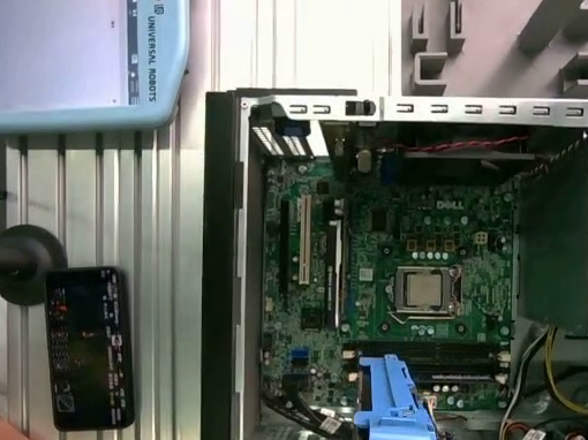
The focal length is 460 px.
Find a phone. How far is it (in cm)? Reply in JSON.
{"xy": [88, 321], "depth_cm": 45.6}
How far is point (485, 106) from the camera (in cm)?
29.1
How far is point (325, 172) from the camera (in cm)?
44.9
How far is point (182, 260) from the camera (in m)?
0.468
